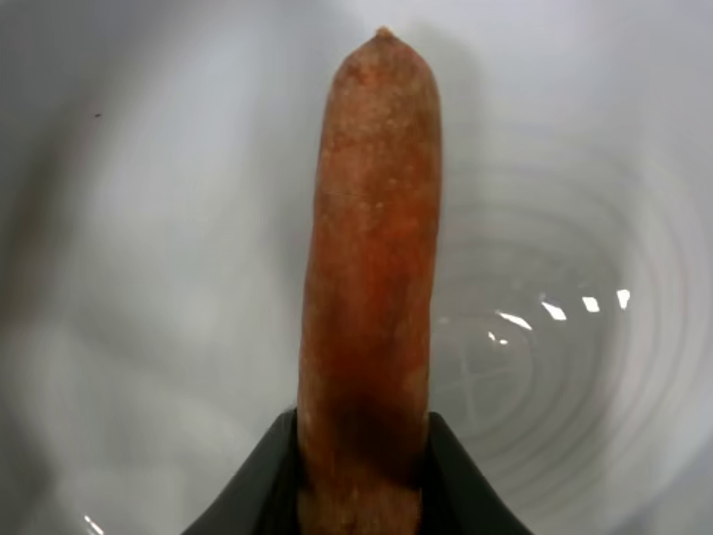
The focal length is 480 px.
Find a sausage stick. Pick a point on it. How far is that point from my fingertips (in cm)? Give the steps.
Where the fingertips would meet: at (360, 439), depth: about 9.5 cm
Sausage stick: at (369, 280), depth: about 7.3 cm
Ahead = object depth - fingertip depth = 7.3 - 9.5 = -2.2 cm
Right of the fingertips: about 0.2 cm
Down from the fingertips: about -3.2 cm
Straight-line distance = sqrt(ahead^2 + right^2 + down^2) = sqrt((-2.2)^2 + 0.2^2 + (-3.2)^2) = 3.9 cm
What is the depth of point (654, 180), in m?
0.097
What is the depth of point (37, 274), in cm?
8.2
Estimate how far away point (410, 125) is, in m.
0.074
